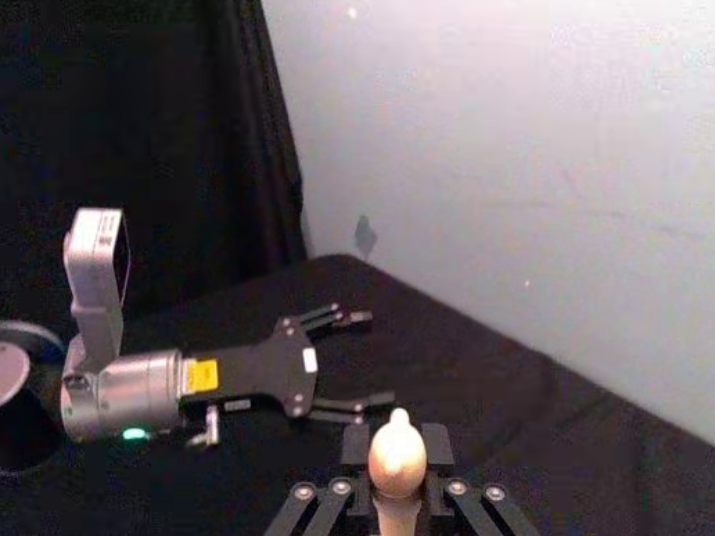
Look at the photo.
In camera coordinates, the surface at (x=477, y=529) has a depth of 117mm.
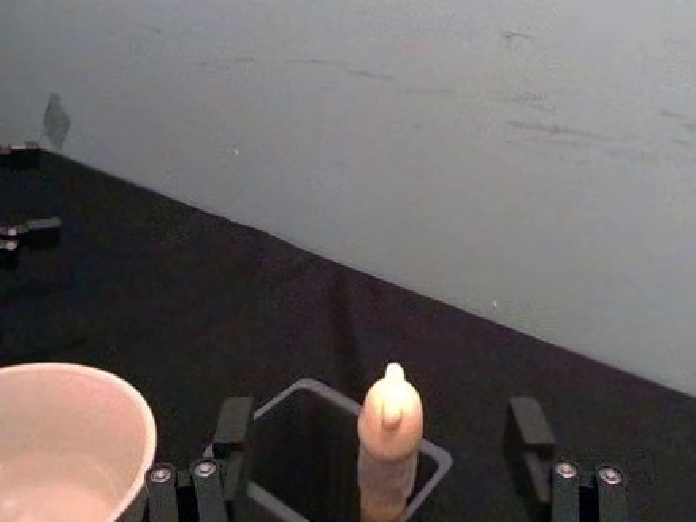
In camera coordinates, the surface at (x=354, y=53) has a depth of 493mm.
